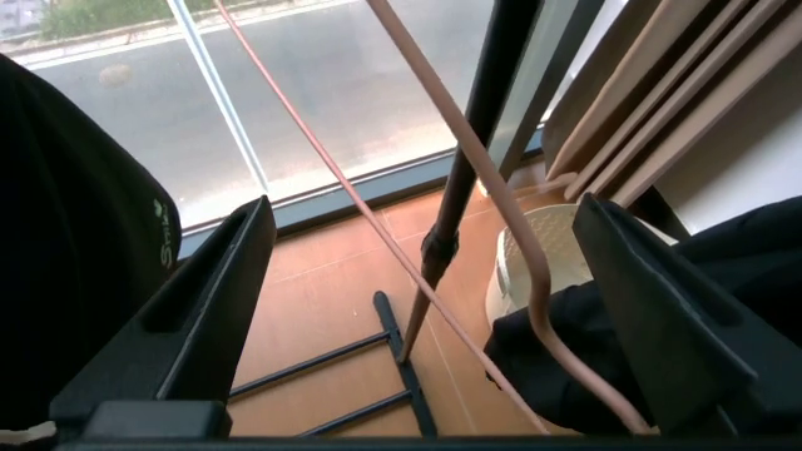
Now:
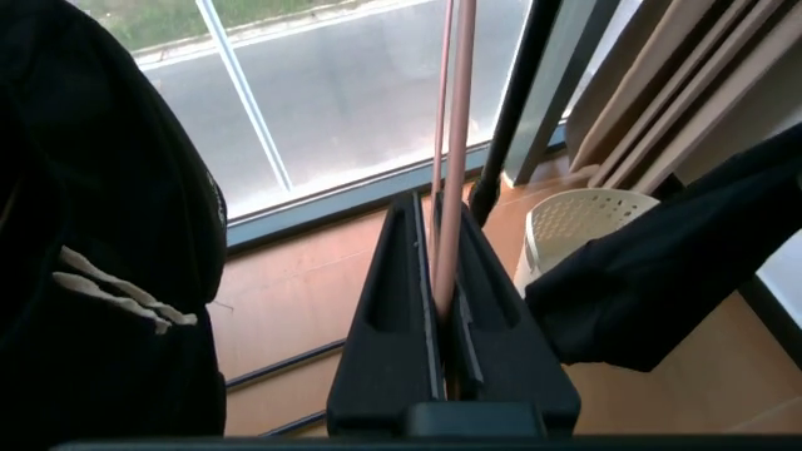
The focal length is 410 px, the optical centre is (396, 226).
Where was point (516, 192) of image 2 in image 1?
[490, 201]
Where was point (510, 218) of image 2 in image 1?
[484, 229]
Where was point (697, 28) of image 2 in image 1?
[683, 36]
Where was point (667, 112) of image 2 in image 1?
[649, 123]
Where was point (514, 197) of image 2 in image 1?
[487, 206]
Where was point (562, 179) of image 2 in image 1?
[538, 187]
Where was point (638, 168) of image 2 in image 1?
[617, 179]
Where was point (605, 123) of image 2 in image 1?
[584, 131]
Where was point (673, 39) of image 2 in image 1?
[658, 47]
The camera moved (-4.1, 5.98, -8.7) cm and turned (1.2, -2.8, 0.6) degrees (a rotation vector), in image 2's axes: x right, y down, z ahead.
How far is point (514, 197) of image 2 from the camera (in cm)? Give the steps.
Same point in image 1: (487, 206)
Lens distortion: small
Corrected for the turn = (487, 206) rotated by (-1.2, 2.8, -0.6) degrees = (508, 213)
Parallax in y = 213 − 197 = 16 px
Pixels from centre = 213 − 226 = -13 px
Depth = (focal length × move down − pixels from centre × move ahead) / parallax = (410 × 5.98 − (-13) × (-8.7)) / 16 = (2451.8 − 113.1) / 16 = 2338.7 / 16 = 146.2 cm
